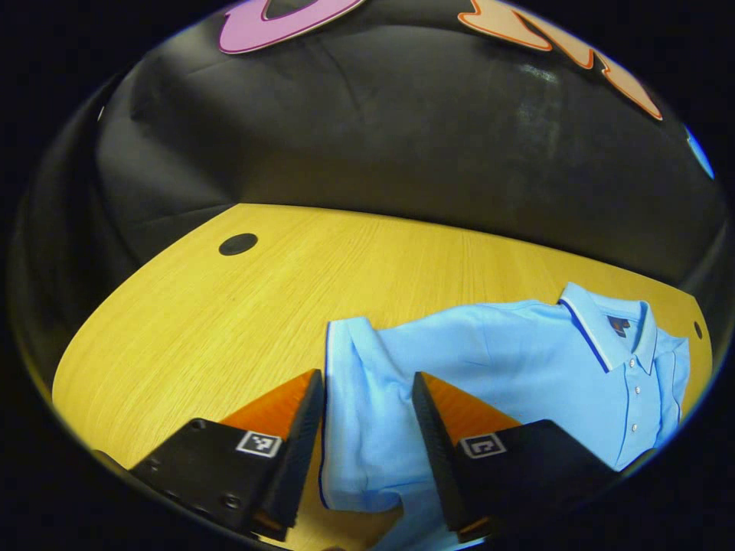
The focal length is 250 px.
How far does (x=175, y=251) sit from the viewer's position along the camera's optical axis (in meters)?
0.27

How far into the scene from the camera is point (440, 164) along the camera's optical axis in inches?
9.75

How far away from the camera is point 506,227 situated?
0.927 feet

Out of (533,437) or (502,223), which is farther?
(502,223)

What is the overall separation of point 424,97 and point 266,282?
0.27 meters

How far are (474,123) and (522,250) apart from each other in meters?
0.18

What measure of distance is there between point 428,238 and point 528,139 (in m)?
0.18

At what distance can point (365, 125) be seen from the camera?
0.752 ft

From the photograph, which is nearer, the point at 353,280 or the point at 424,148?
the point at 353,280

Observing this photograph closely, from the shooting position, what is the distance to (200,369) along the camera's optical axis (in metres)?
0.14

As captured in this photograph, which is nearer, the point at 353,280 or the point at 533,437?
the point at 533,437

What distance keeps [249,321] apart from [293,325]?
0.04 meters

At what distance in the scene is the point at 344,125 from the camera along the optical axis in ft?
0.77

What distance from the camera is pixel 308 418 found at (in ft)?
0.30

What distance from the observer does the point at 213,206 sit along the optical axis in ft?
1.25

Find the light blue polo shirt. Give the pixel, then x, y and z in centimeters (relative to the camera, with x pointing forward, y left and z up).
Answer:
(494, 367), at (14.1, -8.8, -7.2)

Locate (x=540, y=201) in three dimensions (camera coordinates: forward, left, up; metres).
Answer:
(0.237, -0.216, 0.106)

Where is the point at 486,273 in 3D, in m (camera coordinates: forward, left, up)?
(0.218, -0.115, 0.003)
